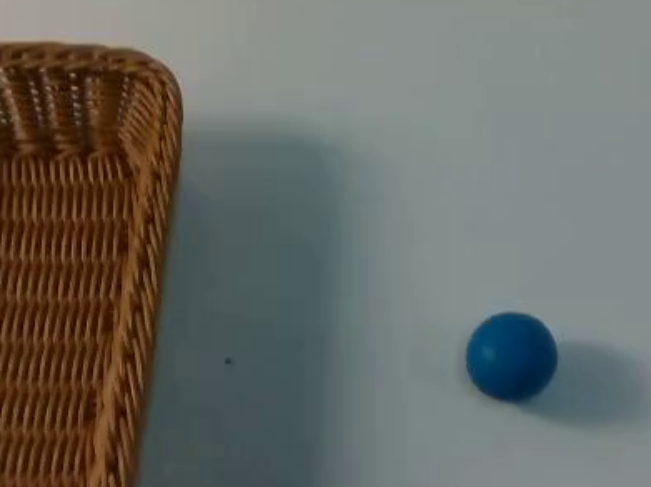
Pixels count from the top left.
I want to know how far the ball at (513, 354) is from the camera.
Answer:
About 47.6 cm from the camera.
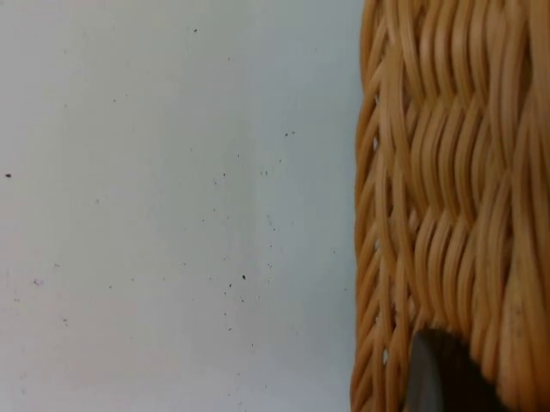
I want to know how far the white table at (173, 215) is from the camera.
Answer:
About 23.3 cm from the camera.
